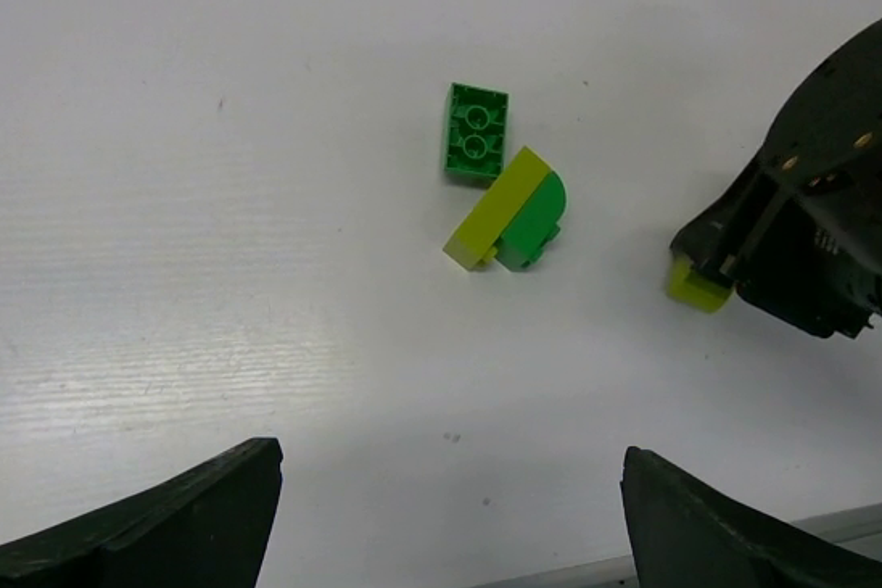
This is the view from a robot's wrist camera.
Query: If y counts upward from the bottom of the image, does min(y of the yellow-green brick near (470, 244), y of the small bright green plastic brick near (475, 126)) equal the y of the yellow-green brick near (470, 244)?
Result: yes
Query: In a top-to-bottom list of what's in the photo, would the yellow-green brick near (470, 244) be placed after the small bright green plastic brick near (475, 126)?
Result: yes
